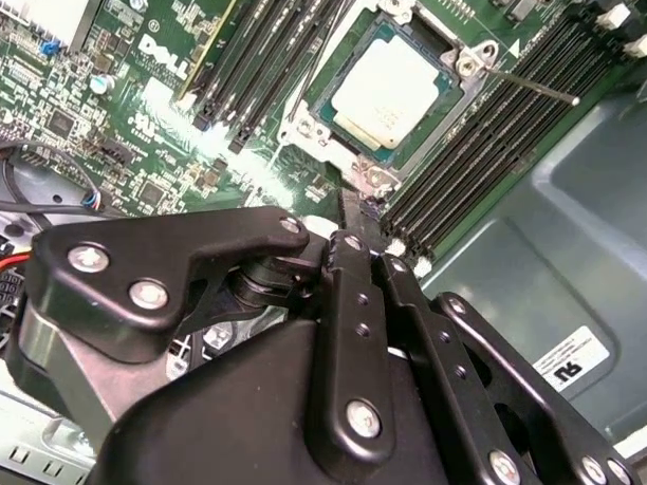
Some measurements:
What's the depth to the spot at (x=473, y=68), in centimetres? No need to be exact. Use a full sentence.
Judging by eye, the spot at (x=473, y=68) is 20 cm from the camera.
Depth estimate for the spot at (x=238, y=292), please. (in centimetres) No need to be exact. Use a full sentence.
The spot at (x=238, y=292) appears at a camera distance of 11 cm.
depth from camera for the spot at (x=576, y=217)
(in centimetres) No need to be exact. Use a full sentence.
The spot at (x=576, y=217) lies at roughly 19 cm from the camera.
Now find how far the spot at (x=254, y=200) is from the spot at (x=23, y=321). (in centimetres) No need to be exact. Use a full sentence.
distance from the spot at (x=23, y=321) to the spot at (x=254, y=200) is roughly 18 cm
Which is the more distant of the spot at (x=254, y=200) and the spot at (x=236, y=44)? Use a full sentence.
Of the two, the spot at (x=254, y=200) and the spot at (x=236, y=44), the farther is the spot at (x=254, y=200).
